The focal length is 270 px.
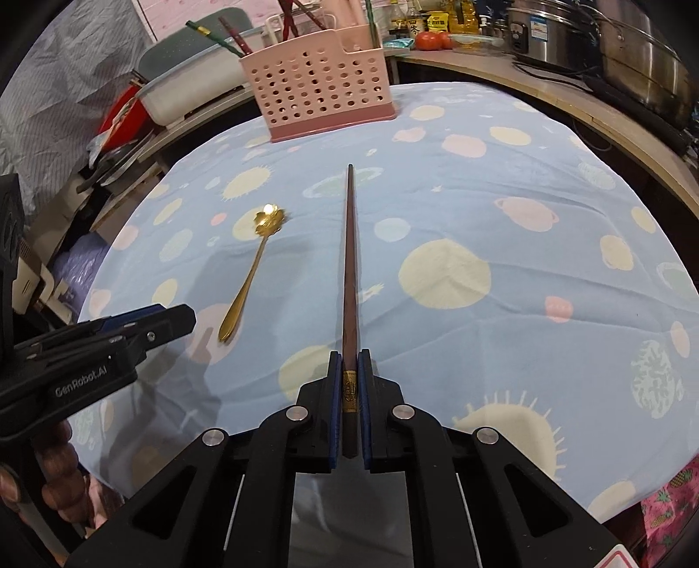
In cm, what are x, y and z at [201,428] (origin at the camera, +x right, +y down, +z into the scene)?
(-8.7, 8.3, 12.4)

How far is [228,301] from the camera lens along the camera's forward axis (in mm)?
179

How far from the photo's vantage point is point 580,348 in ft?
0.339

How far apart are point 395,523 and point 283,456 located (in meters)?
0.072

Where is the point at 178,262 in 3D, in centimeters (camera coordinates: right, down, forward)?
(-16.7, -2.3, 22.7)

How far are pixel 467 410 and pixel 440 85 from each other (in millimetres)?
574

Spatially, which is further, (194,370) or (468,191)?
(468,191)

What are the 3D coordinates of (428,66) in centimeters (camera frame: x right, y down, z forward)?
(20.6, -57.6, 52.1)

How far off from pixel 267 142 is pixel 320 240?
10.81 inches

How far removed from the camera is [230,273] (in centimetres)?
19.5

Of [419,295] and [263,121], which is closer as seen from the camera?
[419,295]

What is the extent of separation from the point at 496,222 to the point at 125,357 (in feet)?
0.739

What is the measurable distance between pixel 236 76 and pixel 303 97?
1.658 feet

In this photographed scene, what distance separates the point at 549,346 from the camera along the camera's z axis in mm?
110

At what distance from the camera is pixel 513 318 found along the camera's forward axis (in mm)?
124

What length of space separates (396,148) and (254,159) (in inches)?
7.67

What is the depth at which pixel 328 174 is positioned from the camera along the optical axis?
0.817ft

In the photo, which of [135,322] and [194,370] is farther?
[194,370]

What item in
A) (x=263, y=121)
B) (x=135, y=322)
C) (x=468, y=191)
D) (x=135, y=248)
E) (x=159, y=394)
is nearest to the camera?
(x=135, y=322)

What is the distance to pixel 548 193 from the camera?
175 mm

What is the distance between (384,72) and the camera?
270 millimetres

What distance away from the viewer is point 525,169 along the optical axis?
200 mm

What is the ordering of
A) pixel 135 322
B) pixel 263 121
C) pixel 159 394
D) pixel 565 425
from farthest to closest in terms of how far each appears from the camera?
pixel 263 121 → pixel 159 394 → pixel 135 322 → pixel 565 425
